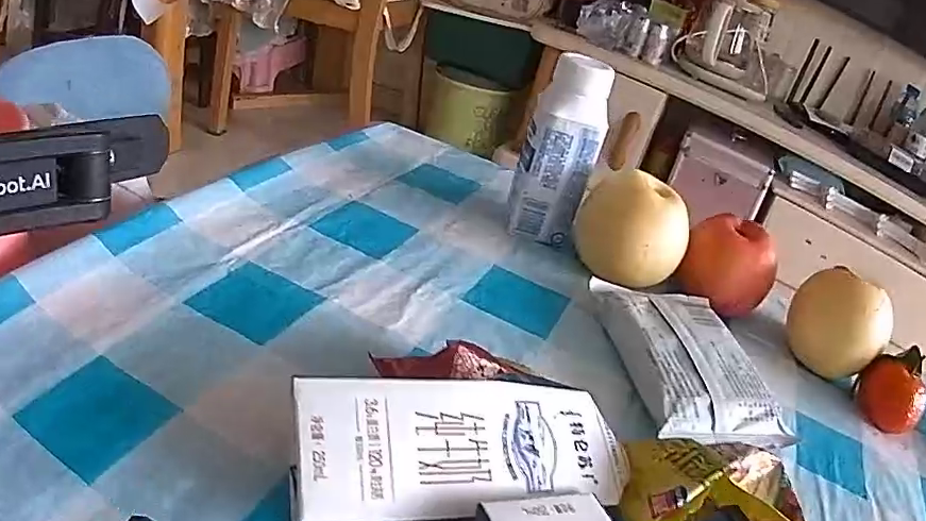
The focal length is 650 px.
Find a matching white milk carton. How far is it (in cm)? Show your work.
Pixel: (454, 456)
Opposite edges: (458, 380), (458, 518)
Size in the image = 518 - 380 = 138 px
True size ~ 5.3 cm
Depth = focal length * true size / size in the image = 650 * 5.3 / 138 = 25.0 cm
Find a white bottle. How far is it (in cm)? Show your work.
Pixel: (555, 153)
Opposite edges: (524, 137), (598, 161)
Size in the image = sqrt((598 - 524)**2 + (161 - 137)**2) = 78 px
True size ~ 5.3 cm
Depth = focal length * true size / size in the image = 650 * 5.3 / 78 = 44.2 cm
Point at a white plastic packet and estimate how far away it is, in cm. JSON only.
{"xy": [688, 366], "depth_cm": 34.2}
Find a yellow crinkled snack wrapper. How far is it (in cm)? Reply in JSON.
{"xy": [709, 483], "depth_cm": 24.5}
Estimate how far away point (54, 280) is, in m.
0.307
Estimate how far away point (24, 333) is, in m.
0.276
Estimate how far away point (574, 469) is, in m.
0.256
